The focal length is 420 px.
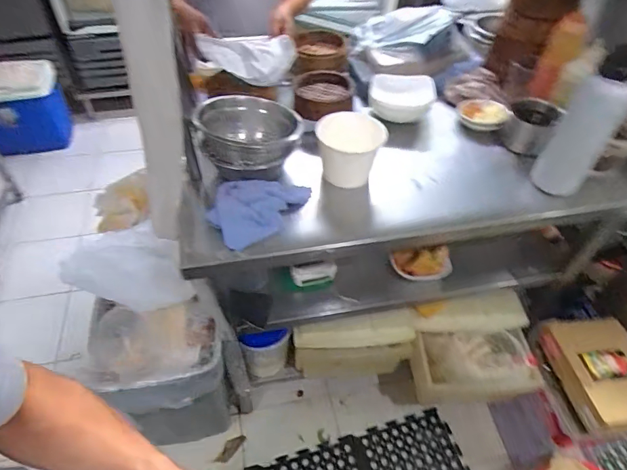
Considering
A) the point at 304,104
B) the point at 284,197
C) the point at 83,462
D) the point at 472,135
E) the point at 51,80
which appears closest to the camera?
the point at 83,462

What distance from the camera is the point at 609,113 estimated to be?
746mm

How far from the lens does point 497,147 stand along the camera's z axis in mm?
1017

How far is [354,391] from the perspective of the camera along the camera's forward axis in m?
1.430

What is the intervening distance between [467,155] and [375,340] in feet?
1.717

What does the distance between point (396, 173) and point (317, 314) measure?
1.282 ft

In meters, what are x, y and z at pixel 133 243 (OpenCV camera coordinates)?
(-0.423, 0.020, 0.998)

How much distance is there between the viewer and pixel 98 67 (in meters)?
1.987

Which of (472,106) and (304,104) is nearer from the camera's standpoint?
(304,104)

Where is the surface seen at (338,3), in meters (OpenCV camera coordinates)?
(0.125, -1.162, 2.123)

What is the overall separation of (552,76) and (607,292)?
66.9 centimetres

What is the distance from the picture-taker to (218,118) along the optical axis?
34.45 inches

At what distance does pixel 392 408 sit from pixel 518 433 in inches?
14.67

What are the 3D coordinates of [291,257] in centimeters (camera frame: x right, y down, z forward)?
(-4.0, 4.0, 77.1)

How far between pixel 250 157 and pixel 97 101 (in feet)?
5.546

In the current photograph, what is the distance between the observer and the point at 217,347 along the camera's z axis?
3.411ft

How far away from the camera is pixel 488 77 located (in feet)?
3.574

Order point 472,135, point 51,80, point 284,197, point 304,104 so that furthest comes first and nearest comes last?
1. point 51,80
2. point 472,135
3. point 304,104
4. point 284,197

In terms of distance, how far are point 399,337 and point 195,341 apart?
0.524 metres

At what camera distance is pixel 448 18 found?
1.128 m

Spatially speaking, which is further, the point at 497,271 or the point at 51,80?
the point at 51,80

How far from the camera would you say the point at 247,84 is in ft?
3.177

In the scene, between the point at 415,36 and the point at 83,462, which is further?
the point at 415,36
